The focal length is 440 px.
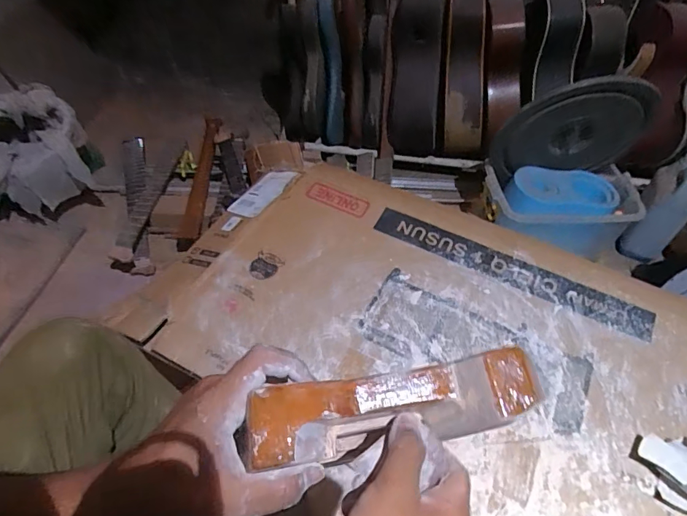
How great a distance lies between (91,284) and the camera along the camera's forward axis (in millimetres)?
1261

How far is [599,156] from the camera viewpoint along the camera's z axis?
4.203ft

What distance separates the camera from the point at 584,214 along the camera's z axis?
3.926ft

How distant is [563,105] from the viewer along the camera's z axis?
109.1 cm

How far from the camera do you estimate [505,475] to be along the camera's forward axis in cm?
60.2

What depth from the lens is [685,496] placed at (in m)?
0.572

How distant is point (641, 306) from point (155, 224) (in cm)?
124.9

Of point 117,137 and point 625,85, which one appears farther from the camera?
point 117,137

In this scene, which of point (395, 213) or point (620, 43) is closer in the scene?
point (395, 213)

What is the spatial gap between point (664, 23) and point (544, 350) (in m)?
1.138

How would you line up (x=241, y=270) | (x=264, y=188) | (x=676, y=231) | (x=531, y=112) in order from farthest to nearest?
(x=676, y=231), (x=531, y=112), (x=264, y=188), (x=241, y=270)

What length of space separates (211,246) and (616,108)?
1.036 metres

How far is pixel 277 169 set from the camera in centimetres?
100.2

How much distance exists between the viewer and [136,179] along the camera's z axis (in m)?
1.536

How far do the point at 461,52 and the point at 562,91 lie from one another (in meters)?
0.364

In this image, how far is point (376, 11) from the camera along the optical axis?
1378 millimetres

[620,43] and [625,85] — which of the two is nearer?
[625,85]

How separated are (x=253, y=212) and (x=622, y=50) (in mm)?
1155

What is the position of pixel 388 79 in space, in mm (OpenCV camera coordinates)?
(145, -577, 1426)

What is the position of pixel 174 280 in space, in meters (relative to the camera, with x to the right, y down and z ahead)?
(-0.317, 0.042, 0.844)

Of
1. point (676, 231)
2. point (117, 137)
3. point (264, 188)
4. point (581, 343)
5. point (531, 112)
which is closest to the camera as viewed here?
point (581, 343)

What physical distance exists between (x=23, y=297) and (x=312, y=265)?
0.912m

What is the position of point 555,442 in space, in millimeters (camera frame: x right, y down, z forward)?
(303, 264, 631)
